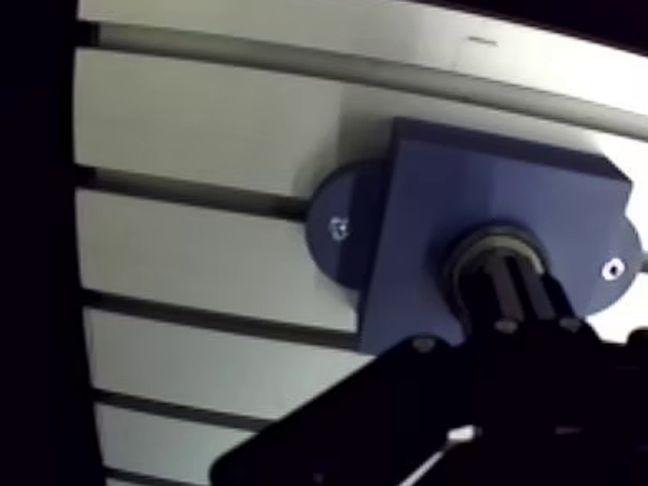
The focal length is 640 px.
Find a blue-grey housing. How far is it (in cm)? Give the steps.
Pixel: (426, 226)
Edge pixels: (309, 250), (629, 196)
Span in pixels = sqrt((629 - 309)^2 + (250 - 196)^2) = 325 px
True span ≈ 10.5 cm
Depth = focal length * true span / span in pixels = 640 * 10.5 / 325 = 20.7 cm
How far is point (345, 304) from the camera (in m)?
0.23
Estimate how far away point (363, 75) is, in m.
0.20
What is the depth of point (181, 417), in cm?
25.1
